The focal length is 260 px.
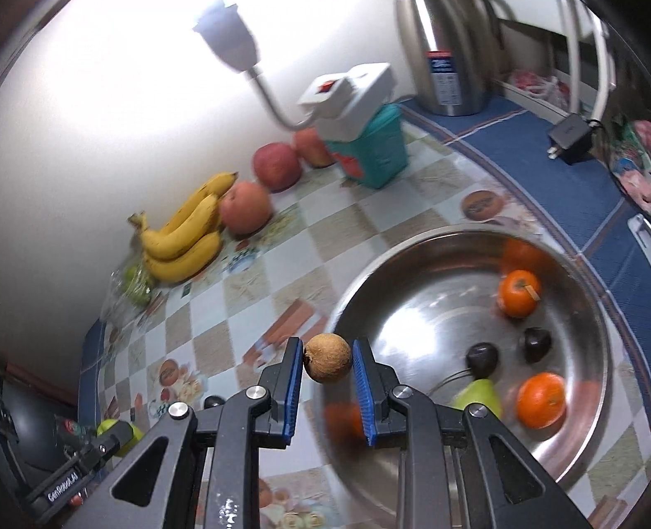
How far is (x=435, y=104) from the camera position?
1.080 ft

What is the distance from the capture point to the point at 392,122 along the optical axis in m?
0.24

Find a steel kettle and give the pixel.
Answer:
(445,57)

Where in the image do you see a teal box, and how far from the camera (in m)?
(376, 152), 0.254 m

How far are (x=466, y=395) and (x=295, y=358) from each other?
0.382 ft

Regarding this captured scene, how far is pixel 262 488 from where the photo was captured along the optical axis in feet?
0.53

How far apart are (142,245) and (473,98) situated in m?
0.60

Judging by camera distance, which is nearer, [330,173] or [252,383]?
[252,383]

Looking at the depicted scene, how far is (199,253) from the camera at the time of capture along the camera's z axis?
34.1cm

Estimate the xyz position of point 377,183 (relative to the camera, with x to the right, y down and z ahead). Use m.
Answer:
(0.062, -0.097, 0.289)

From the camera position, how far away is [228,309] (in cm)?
29.1

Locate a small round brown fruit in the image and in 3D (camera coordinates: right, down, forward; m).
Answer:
(328, 357), at (0.001, 0.043, 0.111)

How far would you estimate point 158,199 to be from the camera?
0.40 metres

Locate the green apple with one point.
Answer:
(103, 426)

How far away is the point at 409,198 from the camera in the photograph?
269mm

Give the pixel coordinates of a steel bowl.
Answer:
(591, 409)

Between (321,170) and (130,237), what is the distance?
0.42 meters

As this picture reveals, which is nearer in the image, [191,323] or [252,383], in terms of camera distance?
[252,383]

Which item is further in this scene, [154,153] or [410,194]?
[154,153]

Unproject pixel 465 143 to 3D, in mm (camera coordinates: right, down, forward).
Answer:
(190, -168, 280)

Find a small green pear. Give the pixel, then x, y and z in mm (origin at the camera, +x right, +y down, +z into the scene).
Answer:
(481, 394), at (100, 81, 123)

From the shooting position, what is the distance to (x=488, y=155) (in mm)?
255

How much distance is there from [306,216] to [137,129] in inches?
13.74
